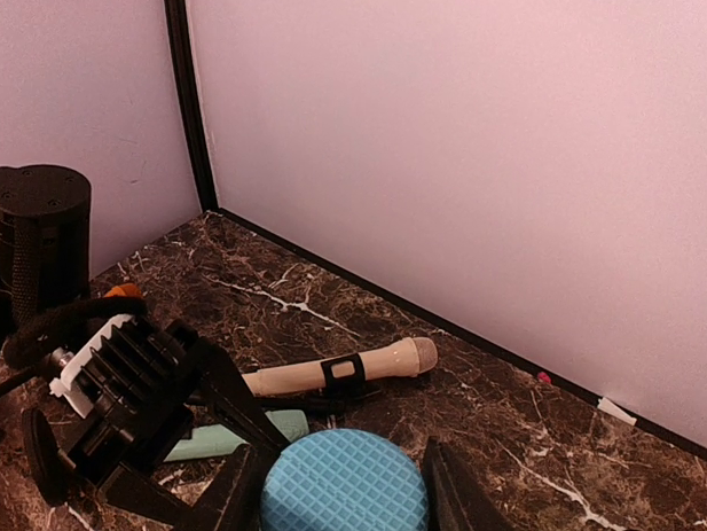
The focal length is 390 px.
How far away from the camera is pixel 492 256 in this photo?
47.2cm

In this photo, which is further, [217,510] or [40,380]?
[40,380]

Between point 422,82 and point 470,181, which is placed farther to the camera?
point 470,181

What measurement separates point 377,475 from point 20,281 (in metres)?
0.185

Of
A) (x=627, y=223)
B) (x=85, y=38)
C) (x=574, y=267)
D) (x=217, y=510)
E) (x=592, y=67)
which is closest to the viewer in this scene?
(x=217, y=510)

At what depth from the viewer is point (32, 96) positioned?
439 mm

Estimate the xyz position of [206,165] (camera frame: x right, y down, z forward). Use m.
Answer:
(-0.309, -0.211, 0.773)

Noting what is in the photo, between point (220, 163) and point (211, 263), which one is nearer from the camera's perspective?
point (211, 263)

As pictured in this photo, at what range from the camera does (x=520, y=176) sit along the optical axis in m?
0.397

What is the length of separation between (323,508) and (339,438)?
1.7cm

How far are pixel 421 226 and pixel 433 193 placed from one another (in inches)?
2.23

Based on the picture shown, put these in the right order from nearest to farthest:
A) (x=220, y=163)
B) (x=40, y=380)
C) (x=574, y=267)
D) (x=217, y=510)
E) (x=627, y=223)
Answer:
(x=217, y=510), (x=627, y=223), (x=574, y=267), (x=40, y=380), (x=220, y=163)

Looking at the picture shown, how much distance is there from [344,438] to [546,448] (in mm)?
416

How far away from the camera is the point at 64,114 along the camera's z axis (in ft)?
1.644

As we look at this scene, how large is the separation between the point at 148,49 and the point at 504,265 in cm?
69.5

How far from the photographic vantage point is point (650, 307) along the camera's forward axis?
0.359 meters

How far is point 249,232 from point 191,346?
0.561 meters

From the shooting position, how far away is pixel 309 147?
575mm

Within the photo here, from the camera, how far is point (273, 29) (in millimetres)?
492

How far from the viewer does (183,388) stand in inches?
6.84

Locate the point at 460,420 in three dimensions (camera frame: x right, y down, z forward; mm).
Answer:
(125, 180, 424)

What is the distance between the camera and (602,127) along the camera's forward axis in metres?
0.314

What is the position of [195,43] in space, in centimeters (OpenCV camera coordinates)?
(-29.1, -41.4, 60.9)
